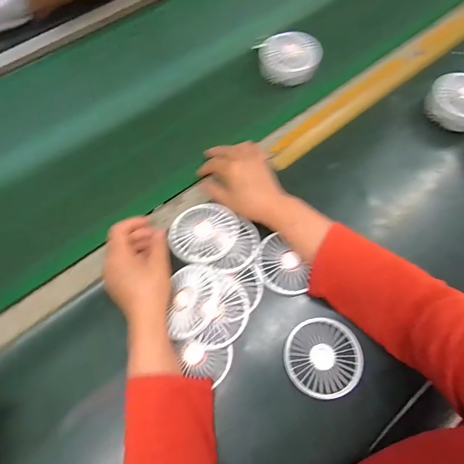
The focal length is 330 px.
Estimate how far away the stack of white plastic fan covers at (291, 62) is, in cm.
56.5
